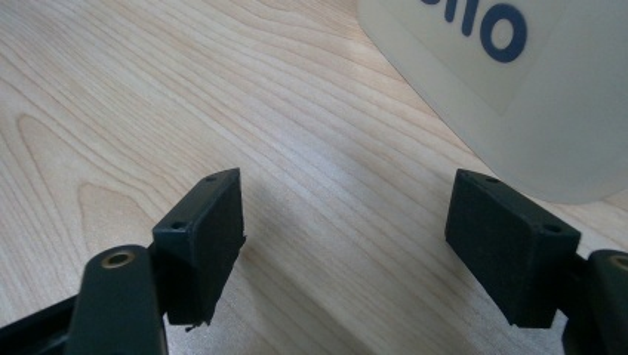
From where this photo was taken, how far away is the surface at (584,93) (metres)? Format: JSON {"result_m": 0.074}
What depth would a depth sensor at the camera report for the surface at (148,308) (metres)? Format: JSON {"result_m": 0.051}
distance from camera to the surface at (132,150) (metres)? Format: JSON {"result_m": 0.134}
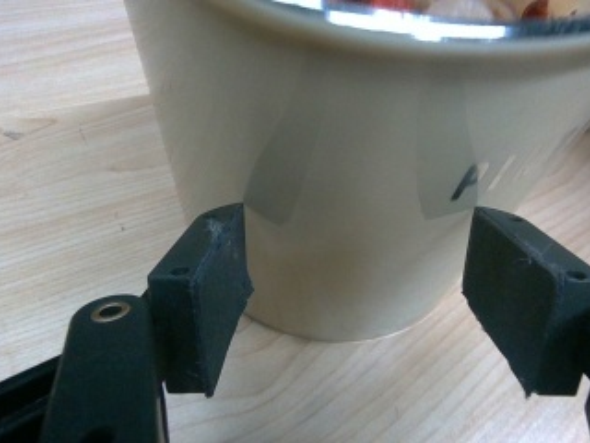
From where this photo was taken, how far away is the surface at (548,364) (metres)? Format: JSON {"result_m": 0.071}
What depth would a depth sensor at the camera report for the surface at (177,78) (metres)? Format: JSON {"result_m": 0.096}
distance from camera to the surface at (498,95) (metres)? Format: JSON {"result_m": 0.077}
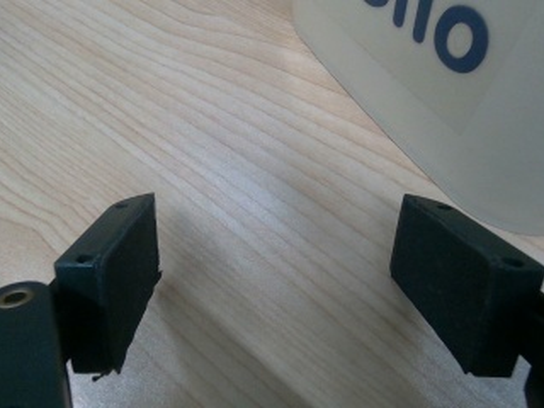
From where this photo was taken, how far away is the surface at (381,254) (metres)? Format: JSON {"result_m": 0.111}
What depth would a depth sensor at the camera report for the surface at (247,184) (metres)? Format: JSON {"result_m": 0.124}
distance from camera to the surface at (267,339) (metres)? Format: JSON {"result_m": 0.099}
